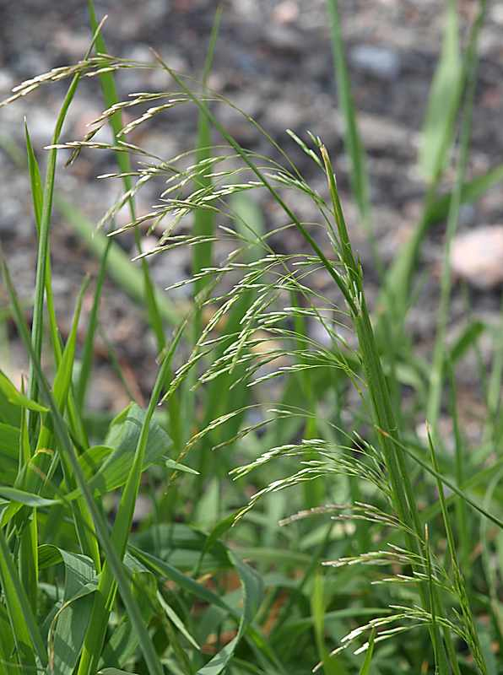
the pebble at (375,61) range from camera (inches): 35.1
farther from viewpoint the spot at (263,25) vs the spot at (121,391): spot at (263,25)
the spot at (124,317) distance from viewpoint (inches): 29.2
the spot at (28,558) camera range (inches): 18.5
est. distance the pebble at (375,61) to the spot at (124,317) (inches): 10.4
